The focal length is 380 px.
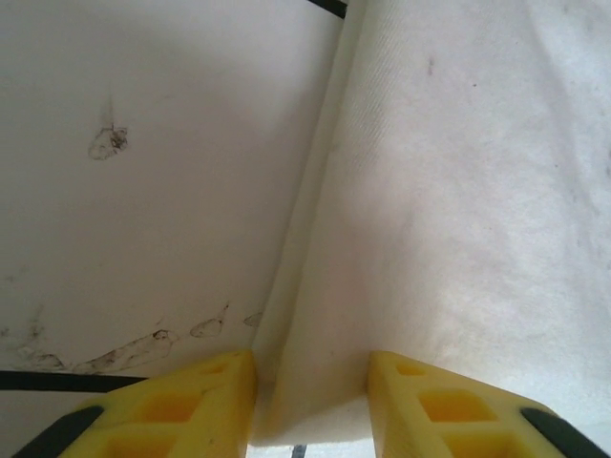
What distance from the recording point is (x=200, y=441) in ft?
0.18

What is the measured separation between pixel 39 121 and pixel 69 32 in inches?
0.71

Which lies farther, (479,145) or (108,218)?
(479,145)

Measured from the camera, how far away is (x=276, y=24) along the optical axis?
87mm

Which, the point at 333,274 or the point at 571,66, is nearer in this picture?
the point at 333,274

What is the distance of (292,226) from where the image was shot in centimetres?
9.0

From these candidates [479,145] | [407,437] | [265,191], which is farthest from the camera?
[479,145]

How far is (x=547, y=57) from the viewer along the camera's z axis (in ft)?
0.40

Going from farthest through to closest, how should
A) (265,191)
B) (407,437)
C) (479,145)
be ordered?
(479,145), (265,191), (407,437)

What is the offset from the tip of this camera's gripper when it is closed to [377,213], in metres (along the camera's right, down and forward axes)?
(0.017, -0.039, 0.001)

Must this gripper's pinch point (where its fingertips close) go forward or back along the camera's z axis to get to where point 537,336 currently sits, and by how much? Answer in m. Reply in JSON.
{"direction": "forward", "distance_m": 0.035}

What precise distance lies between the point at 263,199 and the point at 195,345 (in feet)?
0.12

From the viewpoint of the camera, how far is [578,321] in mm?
142

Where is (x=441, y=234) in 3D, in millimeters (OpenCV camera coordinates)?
(38, 1, 104)

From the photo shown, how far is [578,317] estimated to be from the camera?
0.14 metres

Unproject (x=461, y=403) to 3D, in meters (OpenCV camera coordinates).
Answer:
(0.030, 0.033, 0.071)

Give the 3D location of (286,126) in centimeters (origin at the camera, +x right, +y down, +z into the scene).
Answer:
(-0.4, -2.4, 8.7)

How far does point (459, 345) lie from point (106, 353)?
0.09 m

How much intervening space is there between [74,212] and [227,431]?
0.166ft

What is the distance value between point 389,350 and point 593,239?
0.10 m

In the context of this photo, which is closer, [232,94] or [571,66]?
[232,94]

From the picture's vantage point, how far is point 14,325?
2.94 inches

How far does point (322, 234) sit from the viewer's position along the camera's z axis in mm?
90

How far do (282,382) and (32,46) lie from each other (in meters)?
0.08

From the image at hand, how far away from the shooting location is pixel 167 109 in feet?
0.26

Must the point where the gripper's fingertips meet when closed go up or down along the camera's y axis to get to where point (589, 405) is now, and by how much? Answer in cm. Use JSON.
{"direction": "down", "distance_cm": 3.7}

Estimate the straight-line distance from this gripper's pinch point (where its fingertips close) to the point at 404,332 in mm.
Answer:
27
